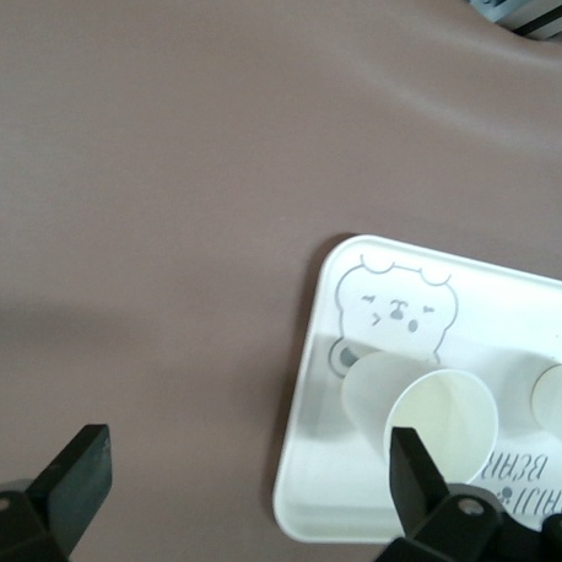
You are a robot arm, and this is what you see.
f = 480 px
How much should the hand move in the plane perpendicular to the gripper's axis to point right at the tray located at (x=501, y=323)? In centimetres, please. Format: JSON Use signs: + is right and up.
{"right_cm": 18.5, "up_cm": 0.4}
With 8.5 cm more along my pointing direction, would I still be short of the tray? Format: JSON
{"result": true}
